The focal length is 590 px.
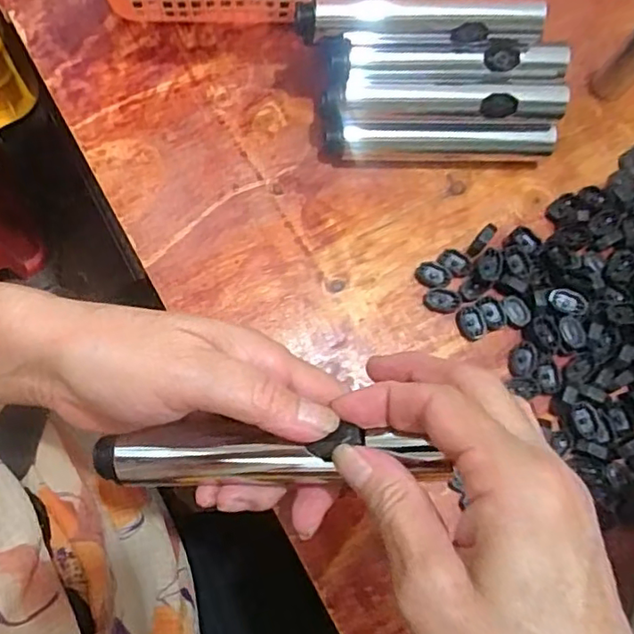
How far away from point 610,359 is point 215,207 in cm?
26.9

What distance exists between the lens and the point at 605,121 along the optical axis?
0.45 m

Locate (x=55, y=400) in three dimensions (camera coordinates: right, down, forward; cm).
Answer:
(-10.7, 3.4, 22.7)

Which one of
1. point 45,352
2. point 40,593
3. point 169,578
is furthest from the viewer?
point 169,578

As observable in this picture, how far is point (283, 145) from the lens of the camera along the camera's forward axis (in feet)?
1.38

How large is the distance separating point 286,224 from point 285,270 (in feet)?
0.11

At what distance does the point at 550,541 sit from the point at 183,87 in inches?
14.83

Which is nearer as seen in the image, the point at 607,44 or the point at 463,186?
the point at 463,186

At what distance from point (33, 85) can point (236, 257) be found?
0.43 metres

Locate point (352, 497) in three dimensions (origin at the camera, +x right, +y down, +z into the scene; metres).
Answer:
(0.020, 0.109, 0.359)

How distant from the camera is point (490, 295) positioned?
0.40 metres

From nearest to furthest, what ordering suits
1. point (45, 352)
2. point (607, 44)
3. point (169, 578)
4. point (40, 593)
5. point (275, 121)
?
point (45, 352) < point (40, 593) < point (169, 578) < point (275, 121) < point (607, 44)

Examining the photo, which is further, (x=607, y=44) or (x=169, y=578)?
(x=607, y=44)

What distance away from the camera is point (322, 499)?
0.24m

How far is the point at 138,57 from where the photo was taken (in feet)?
1.41

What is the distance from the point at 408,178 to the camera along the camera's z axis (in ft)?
1.39

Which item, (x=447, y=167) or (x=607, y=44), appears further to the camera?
(x=607, y=44)

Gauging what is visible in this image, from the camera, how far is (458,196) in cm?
42.3

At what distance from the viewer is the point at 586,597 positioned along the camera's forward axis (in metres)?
0.17

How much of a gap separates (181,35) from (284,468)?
1.133ft

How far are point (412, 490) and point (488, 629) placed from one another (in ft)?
0.17

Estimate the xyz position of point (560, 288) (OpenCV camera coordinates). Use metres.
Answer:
(0.152, -0.017, 0.400)

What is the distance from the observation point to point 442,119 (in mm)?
400
